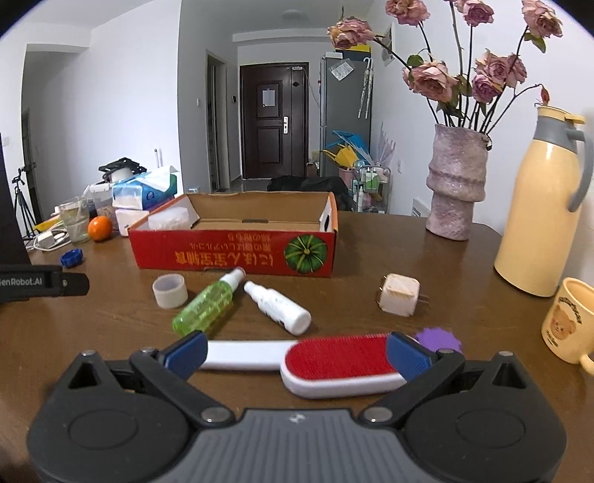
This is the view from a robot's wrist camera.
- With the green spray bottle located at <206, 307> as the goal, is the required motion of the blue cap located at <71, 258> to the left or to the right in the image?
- right
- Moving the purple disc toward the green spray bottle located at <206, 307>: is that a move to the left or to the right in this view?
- left
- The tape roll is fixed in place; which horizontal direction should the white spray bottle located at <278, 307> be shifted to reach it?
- left
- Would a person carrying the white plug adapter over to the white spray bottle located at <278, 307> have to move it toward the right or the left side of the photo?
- left
